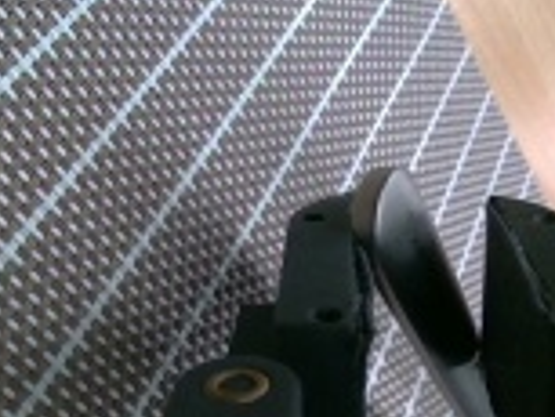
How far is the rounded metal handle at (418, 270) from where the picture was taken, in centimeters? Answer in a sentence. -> The rounded metal handle at (418, 270) appears at a camera distance of 9.6 cm.
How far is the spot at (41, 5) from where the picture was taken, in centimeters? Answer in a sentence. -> The spot at (41, 5) appears at a camera distance of 9.7 cm.
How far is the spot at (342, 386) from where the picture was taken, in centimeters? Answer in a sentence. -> The spot at (342, 386) appears at a camera distance of 7.5 cm.
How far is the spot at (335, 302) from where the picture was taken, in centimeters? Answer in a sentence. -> The spot at (335, 302) appears at a camera distance of 7.8 cm.
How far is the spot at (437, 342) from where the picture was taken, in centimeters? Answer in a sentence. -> The spot at (437, 342) appears at a camera distance of 9.6 cm.
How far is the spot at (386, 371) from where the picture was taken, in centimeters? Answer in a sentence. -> The spot at (386, 371) appears at a camera distance of 14.0 cm.
